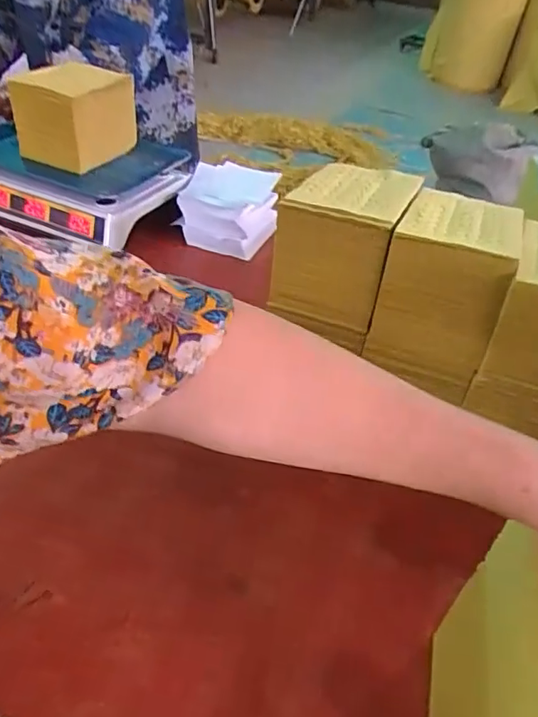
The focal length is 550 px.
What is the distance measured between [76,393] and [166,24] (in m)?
1.081

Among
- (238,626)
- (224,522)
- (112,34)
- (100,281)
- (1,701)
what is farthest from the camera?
(112,34)

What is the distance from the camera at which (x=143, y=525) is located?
52.5 cm

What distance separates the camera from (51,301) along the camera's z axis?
0.824ft

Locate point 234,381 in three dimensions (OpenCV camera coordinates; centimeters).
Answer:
(-1.8, 1.2, 29.4)

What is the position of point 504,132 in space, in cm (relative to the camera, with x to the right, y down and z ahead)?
(96.6, -92.5, 224.4)

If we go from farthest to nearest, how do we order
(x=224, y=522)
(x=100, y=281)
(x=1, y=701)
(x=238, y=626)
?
1. (x=224, y=522)
2. (x=238, y=626)
3. (x=1, y=701)
4. (x=100, y=281)

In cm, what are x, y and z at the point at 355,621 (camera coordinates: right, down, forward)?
(7.3, 22.1, 45.8)

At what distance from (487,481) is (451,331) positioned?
0.302m

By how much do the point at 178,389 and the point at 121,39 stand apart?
40.07 inches

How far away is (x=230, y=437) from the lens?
1.021 ft

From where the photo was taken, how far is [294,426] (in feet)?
0.992

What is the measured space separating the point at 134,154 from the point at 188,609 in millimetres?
736

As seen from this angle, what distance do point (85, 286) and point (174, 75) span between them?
108.9 cm

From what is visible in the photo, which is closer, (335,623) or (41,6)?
(335,623)

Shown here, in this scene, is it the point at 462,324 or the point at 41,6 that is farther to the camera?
the point at 41,6

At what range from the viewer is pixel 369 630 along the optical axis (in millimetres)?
452

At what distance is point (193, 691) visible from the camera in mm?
412

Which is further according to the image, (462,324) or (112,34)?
(112,34)

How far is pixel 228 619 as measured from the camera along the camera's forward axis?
0.460m

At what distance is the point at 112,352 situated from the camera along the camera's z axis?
27.5cm

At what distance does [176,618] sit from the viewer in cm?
45.6

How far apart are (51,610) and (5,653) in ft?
0.136
